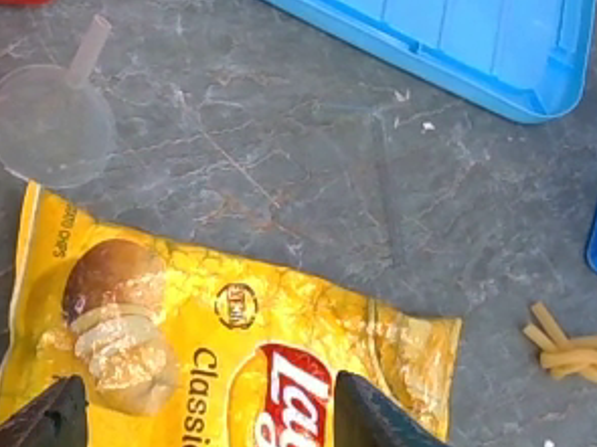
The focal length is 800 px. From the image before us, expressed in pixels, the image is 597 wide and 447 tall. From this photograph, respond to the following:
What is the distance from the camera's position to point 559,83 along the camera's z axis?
0.553 m

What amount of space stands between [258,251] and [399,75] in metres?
0.156

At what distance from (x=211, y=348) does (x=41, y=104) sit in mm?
145

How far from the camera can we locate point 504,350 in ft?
1.569

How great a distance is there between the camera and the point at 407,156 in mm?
485

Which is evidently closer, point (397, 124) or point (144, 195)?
point (144, 195)

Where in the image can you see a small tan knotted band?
(581,354)

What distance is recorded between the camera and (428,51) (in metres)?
0.512

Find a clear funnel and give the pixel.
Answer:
(49, 118)

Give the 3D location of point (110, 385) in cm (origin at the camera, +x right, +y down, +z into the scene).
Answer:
(-8.2, 7.1, 33.6)

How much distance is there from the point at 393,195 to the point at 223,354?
0.509 ft

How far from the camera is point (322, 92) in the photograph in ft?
1.535

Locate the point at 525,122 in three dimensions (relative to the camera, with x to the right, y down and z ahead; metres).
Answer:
(0.144, -0.064, 0.532)

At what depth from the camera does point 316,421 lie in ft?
1.286

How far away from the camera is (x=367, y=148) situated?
47.2 centimetres

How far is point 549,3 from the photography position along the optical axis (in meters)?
0.574

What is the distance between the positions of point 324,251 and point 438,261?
0.251 ft

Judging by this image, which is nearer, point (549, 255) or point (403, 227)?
point (403, 227)

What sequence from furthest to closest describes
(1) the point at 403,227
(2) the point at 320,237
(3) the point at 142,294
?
(1) the point at 403,227 > (2) the point at 320,237 > (3) the point at 142,294
